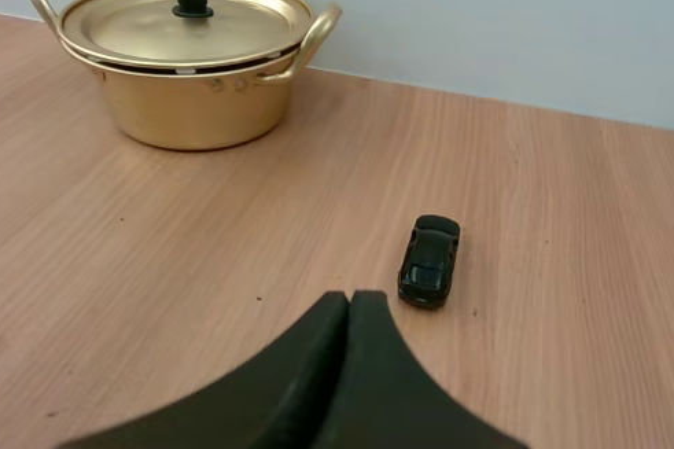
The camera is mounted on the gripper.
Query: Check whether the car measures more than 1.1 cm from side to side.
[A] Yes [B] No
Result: A
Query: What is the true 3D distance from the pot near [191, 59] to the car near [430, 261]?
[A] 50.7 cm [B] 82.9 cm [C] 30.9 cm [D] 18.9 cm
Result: D
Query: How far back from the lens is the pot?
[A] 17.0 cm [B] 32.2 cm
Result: B
